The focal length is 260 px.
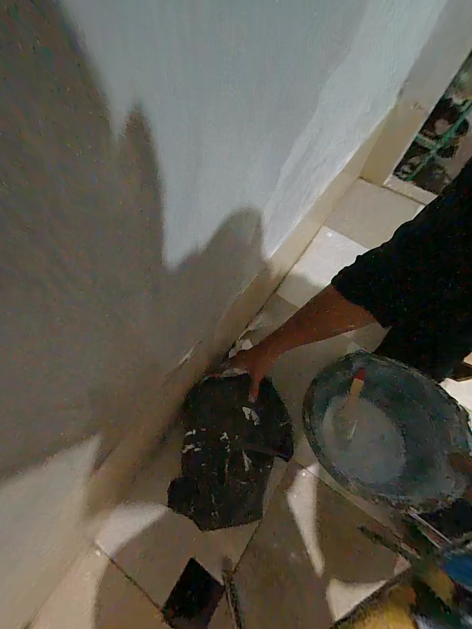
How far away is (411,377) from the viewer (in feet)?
1.624

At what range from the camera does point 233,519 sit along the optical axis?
0.533m

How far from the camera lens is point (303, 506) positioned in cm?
64.4

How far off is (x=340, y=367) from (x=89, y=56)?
60.6 cm

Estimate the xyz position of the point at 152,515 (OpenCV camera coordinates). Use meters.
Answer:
(-0.191, 0.460, 0.586)

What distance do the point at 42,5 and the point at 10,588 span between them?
94.3cm

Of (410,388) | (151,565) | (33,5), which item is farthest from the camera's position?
(151,565)

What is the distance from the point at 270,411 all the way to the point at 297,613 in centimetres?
39.5

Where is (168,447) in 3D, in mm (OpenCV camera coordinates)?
(-157, 310, 596)

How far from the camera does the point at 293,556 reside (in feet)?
2.013

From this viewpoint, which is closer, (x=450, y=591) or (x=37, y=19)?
(x=37, y=19)

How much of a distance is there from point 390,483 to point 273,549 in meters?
0.352

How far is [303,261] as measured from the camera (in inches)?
38.51

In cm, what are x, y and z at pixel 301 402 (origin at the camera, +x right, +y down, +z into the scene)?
(14.9, 19.9, 58.0)

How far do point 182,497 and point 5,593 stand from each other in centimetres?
39.4

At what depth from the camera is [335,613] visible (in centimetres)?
53.8

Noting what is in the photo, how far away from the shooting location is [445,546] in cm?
31.5

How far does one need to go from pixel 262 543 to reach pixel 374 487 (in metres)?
0.336

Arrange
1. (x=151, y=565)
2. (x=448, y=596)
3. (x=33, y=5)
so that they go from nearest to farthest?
(x=33, y=5), (x=448, y=596), (x=151, y=565)

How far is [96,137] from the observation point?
0.339 m

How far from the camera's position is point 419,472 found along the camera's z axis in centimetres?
46.2

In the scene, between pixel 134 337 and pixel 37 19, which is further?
pixel 134 337
